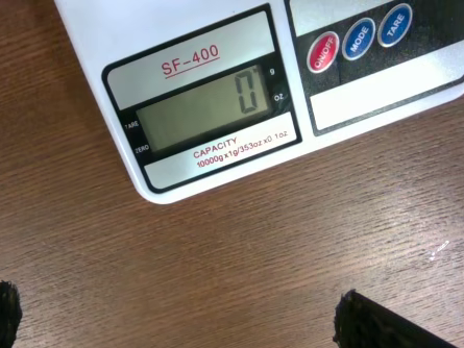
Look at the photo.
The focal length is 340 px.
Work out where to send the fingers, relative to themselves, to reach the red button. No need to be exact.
Reaching the red button means the fingers travel 56 mm right, 62 mm up and 73 mm forward.
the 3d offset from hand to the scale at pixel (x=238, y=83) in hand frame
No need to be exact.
Getting the fingertips onto the scale requires moving 22 mm right, 50 mm up and 70 mm forward.
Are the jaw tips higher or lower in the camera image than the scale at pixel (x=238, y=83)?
In the camera image, the jaw tips appear lower than the scale at pixel (x=238, y=83).
